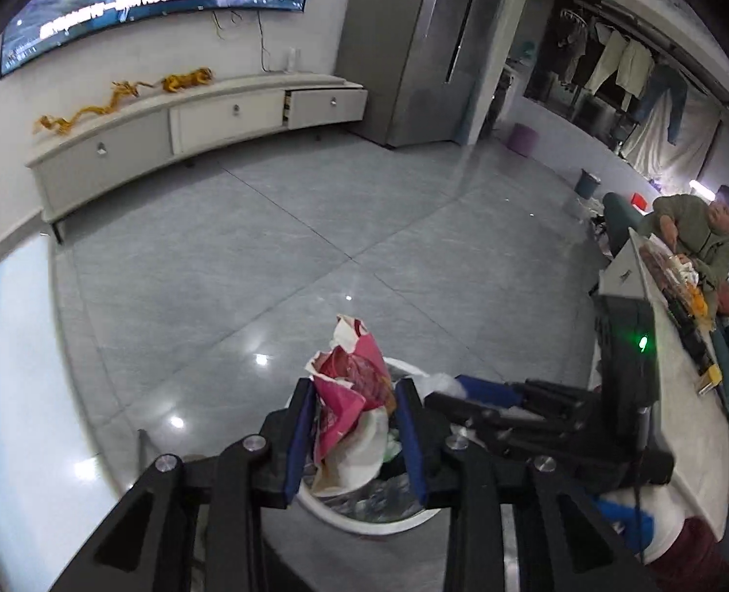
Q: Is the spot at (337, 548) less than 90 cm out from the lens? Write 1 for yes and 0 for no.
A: 1
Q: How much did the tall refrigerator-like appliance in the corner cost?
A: Can't tell from the photo
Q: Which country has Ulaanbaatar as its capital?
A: Ulaanbaatar is the capital of Mongolia.
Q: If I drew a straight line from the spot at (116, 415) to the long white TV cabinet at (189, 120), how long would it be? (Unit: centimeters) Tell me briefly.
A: About 114.0 cm apart.
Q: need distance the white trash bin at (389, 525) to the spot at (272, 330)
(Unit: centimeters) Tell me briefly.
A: 55.0 cm or so.
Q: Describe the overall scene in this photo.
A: A gripper holds a crumpled pink and white wrapper above a round bin in a room with shiny grey floor tiles. A low cabinet runs along the far wall beneath a screen, with a tall grey appliance beside it. On the right, a person is near a cluttered surface, and clothes hang in the area behind.
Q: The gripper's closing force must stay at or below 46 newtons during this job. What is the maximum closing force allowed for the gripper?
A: The maximum closing force allowed is 46 newtons.
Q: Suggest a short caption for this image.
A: Gripper dropping off a crumpled wrapper
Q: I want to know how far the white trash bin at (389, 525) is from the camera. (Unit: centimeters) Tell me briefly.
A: Somewhere near 26.8 cm.
